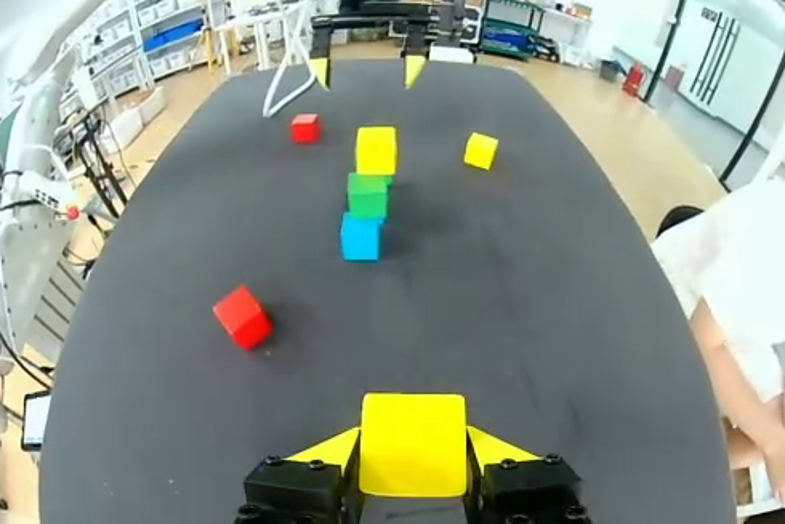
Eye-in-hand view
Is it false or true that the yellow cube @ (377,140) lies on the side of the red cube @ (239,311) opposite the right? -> False
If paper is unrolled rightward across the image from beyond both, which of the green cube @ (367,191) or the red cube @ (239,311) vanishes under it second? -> The green cube
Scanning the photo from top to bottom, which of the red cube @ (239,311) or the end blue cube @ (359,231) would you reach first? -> The end blue cube
